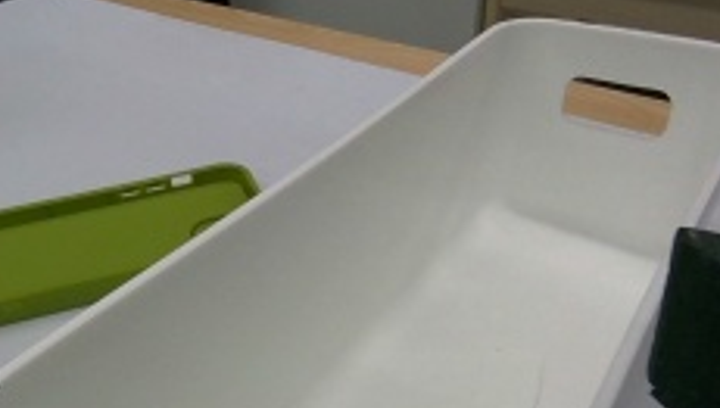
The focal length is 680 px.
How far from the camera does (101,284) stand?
0.28m

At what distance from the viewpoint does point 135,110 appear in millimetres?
443

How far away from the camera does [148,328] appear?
6.10 inches

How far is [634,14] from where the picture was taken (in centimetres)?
144.1

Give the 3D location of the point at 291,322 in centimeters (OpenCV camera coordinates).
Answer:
(-2.2, 3.7, 21.2)

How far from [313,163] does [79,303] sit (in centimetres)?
14.5

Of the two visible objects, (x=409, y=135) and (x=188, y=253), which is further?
(x=409, y=135)

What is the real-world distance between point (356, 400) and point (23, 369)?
0.14 m

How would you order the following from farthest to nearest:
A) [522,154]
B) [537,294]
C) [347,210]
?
[522,154]
[537,294]
[347,210]

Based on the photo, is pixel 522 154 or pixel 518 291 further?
pixel 522 154

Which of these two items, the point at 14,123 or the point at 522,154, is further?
the point at 14,123

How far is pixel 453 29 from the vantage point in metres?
1.62

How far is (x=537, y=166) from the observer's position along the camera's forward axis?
0.32 meters

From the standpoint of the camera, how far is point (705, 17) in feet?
4.51

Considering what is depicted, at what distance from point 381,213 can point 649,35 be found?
12.6 cm

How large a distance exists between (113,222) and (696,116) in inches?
10.18

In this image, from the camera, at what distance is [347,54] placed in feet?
1.90

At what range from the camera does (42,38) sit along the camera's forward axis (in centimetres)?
57.0

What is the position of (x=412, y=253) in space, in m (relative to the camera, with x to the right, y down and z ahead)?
(0.020, 0.020, 0.282)

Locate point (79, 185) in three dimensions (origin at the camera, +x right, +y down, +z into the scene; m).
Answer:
(-0.157, -0.011, 0.362)

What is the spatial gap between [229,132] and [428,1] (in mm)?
1304

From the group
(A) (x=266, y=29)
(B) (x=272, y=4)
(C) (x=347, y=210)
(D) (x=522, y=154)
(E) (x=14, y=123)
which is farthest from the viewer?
(B) (x=272, y=4)
